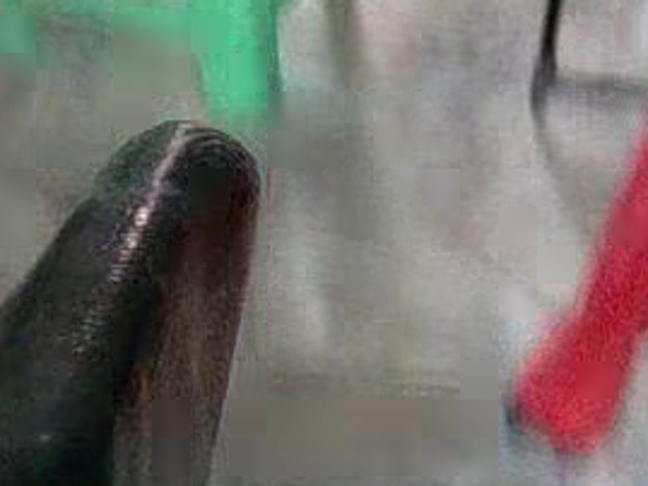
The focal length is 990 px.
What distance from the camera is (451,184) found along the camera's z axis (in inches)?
37.63

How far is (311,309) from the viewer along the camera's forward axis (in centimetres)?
88.5

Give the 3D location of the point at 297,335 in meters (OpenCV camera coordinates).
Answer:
(-0.021, 0.079, 0.873)

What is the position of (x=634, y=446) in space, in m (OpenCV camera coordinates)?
(0.259, 0.169, 0.818)

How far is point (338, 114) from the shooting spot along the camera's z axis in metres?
1.00

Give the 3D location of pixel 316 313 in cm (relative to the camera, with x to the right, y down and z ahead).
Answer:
(-0.4, 6.1, 88.2)

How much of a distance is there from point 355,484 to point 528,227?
0.29m

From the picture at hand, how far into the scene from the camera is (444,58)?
1.05 m

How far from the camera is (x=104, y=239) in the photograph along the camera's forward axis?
7.6 centimetres

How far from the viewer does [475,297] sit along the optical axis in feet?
2.93

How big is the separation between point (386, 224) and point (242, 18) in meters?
0.23

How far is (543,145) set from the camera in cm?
98.5

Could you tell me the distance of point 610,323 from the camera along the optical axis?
468 millimetres

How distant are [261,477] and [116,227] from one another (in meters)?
0.76

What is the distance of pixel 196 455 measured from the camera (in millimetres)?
88

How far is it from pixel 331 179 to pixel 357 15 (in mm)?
229
